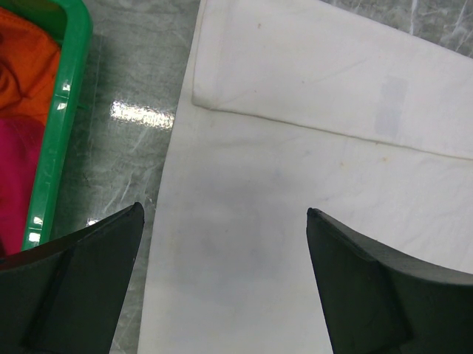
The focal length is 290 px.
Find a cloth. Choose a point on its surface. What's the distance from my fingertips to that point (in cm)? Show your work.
Where the fingertips would meet: pixel (223, 213), depth ≈ 14.9 cm
Cloth: pixel (30, 53), depth ≈ 19.9 cm
Ahead = object depth - fingertip depth = 19.9 - 14.9 = 5.0 cm
Right of the fingertips ≈ -13.7 cm
Down from the fingertips ≈ -10.5 cm
Distance = √(ahead² + right² + down²) = √(5.0² + (-13.7)² + (-10.5)²) = 18.0 cm
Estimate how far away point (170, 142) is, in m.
0.246
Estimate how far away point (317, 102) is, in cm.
27.1
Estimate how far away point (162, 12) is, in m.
0.236
